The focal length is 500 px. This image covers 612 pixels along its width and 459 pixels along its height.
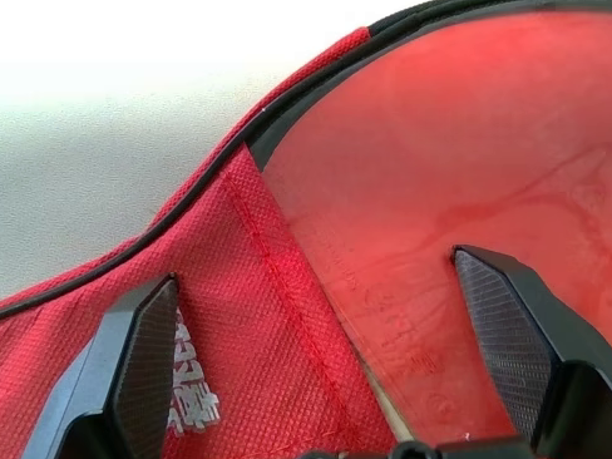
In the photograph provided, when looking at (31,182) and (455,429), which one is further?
(31,182)

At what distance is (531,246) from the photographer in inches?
4.99

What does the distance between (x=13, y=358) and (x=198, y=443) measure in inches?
1.96

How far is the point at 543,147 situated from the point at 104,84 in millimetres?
140

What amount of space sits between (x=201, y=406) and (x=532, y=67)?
0.130m

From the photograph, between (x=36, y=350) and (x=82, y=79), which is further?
(x=82, y=79)

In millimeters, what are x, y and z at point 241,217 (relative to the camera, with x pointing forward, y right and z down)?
(132, -17, -3)

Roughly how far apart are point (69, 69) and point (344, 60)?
9.5cm

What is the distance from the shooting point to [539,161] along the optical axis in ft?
0.447

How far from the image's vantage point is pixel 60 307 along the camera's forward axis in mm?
124

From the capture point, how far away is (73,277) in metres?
0.135

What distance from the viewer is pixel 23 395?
0.110 m

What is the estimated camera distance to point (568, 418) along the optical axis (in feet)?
0.270

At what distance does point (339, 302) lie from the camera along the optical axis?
12.6 centimetres

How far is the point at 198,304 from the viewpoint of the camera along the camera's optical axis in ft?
0.405

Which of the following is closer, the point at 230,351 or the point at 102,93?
the point at 230,351

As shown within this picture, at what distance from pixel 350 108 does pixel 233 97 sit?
0.140 ft

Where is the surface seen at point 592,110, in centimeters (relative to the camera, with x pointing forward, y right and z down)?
(13.9, 8.2, -3.4)

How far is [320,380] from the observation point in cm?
11.5

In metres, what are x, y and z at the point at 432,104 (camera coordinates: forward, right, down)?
(0.143, 0.036, -0.036)
